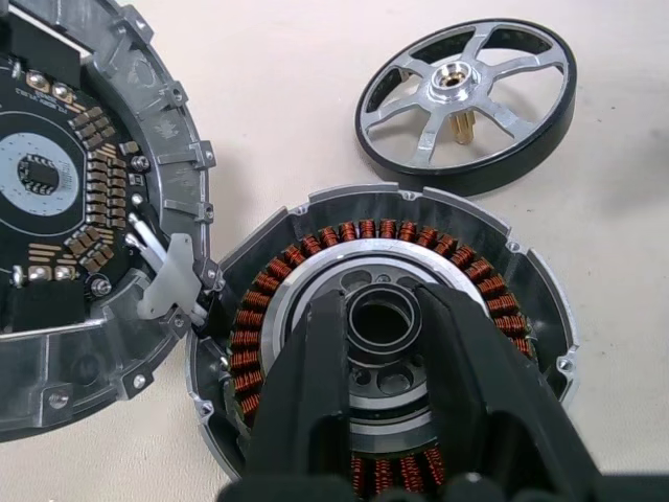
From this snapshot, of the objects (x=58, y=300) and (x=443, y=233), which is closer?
(x=58, y=300)

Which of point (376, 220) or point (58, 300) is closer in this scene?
point (58, 300)

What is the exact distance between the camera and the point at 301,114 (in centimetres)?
18.7

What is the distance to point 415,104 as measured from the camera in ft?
0.519

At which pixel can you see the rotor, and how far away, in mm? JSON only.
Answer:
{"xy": [467, 91], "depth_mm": 150}

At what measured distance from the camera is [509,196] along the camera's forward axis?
15.5 cm

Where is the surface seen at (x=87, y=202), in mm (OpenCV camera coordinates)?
(-51, -12, 84)

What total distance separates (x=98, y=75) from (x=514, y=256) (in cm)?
11.0

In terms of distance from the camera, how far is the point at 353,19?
23.2 centimetres

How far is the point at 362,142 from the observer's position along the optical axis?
163 mm

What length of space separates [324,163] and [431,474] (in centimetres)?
12.1

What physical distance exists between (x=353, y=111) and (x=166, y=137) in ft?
0.343

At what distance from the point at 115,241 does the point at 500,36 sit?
16.0 cm

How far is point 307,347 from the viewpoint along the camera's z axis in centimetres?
7.8

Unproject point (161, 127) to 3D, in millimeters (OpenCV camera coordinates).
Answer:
(-42, -33, 99)

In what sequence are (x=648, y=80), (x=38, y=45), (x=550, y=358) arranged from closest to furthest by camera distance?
(x=38, y=45) → (x=550, y=358) → (x=648, y=80)

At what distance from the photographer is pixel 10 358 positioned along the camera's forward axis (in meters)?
0.066

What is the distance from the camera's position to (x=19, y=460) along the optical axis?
112mm

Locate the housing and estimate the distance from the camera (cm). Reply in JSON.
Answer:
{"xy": [383, 344], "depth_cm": 10.0}
